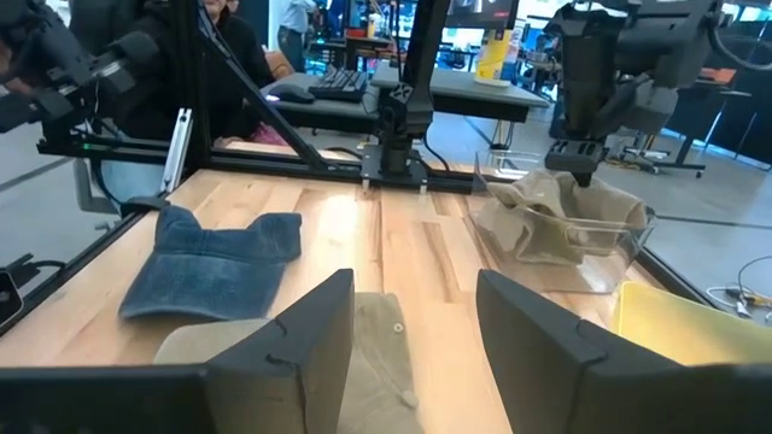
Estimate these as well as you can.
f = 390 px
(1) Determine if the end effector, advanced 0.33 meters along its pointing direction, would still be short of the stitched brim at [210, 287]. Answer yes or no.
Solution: No.
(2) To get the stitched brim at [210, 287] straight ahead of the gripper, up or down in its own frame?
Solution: Shift down.
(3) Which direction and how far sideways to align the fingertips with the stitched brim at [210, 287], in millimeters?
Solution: Estimate: 181 millimeters left.
